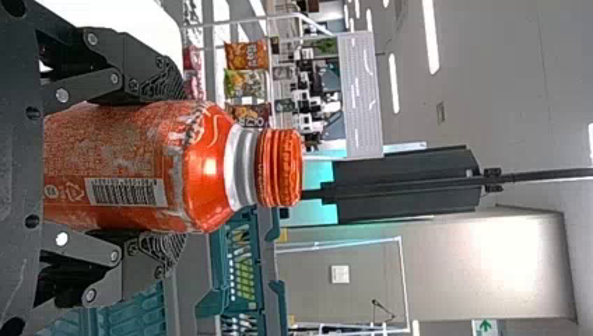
| depth reading for the spot at x=589, y=137 | 1.88 m |
| farther one between the spot at x=265, y=304 and the spot at x=519, y=268 | The spot at x=519, y=268 |
| range the spot at x=574, y=303 to the spot at x=589, y=137 | 1.10 m |
